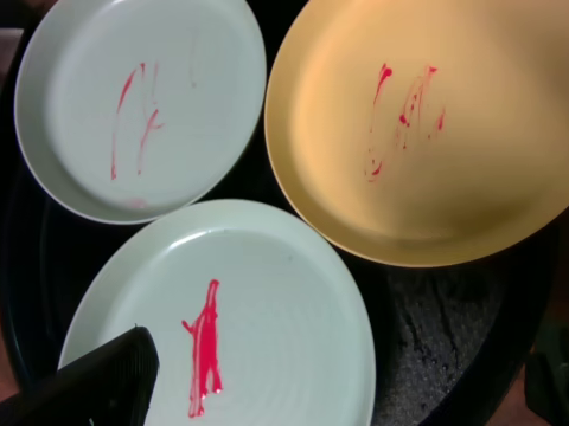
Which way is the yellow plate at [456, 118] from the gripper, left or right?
Confirmed: right.
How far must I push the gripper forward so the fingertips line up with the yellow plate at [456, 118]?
Roughly 5.4 inches ahead of the tips.
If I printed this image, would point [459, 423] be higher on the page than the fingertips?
No.
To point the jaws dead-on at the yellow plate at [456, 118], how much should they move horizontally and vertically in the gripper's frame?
It's 2.6 inches right and 1.2 inches up.
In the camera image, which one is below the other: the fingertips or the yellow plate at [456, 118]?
The fingertips appear below the yellow plate at [456, 118] in the camera image.
